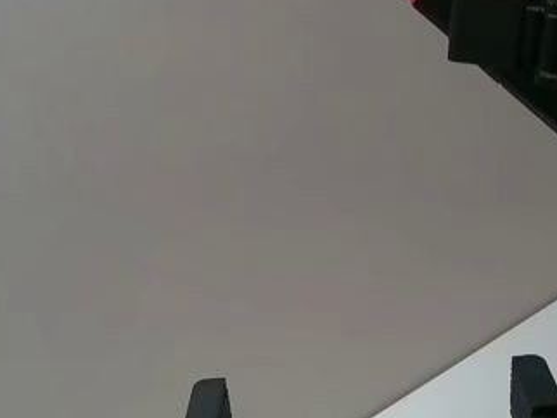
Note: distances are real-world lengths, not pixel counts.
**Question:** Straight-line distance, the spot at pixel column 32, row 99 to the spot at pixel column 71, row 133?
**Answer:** 25 mm

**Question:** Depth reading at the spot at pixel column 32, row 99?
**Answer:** 342 mm

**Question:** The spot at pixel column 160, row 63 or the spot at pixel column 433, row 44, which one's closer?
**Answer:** The spot at pixel column 160, row 63

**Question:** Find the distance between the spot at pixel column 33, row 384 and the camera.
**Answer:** 378 mm

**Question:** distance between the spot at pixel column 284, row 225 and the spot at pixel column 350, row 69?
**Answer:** 101 mm

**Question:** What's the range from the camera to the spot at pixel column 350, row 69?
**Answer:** 401 mm

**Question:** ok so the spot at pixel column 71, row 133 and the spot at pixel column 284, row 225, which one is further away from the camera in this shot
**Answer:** The spot at pixel column 284, row 225

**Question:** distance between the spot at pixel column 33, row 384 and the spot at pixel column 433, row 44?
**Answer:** 301 mm

